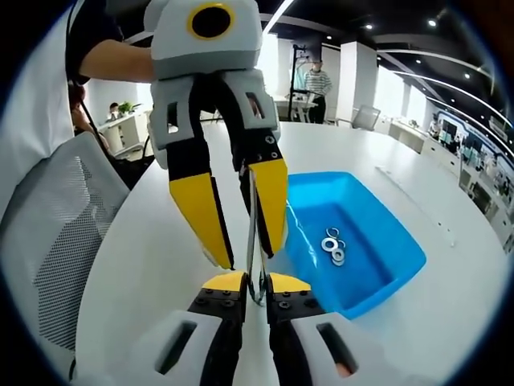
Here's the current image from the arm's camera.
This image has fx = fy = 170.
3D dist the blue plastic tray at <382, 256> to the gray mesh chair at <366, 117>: 254.4 centimetres
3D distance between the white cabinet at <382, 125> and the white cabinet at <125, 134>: 469.2 centimetres
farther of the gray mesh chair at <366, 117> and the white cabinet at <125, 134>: The white cabinet
